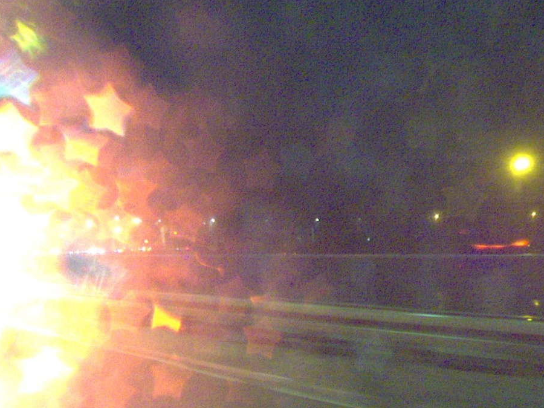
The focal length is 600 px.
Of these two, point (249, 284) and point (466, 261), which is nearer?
point (466, 261)

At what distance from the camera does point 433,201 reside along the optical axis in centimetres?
2050

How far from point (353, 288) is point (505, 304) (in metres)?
2.67

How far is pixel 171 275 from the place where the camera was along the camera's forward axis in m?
13.8

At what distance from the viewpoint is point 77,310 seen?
41.5 ft

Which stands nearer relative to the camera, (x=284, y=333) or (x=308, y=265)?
(x=284, y=333)

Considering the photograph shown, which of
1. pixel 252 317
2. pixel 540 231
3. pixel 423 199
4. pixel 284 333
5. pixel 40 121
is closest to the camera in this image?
pixel 40 121

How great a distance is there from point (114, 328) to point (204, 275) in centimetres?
315

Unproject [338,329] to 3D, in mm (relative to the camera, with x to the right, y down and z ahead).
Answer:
(722, 1319, 6435)

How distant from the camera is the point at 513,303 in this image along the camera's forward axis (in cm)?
818

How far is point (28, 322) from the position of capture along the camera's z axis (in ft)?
27.8

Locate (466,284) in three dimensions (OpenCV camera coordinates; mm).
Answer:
(2842, 1136, 8661)

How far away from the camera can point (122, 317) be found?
1148 cm

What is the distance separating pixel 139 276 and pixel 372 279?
7213 mm

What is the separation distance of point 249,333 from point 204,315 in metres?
0.69

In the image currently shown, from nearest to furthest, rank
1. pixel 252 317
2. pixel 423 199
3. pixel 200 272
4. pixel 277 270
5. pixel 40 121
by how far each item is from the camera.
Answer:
pixel 40 121, pixel 252 317, pixel 277 270, pixel 200 272, pixel 423 199

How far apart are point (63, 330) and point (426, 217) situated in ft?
45.3

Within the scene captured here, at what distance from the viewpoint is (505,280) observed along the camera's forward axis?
8202 mm

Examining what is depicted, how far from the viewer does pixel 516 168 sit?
31879 millimetres

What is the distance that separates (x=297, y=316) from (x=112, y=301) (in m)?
4.20

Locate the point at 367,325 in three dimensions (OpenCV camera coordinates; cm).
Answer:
(100, 124, 624)

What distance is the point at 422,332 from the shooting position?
578 centimetres

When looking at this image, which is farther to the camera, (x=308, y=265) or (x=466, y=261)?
(x=308, y=265)
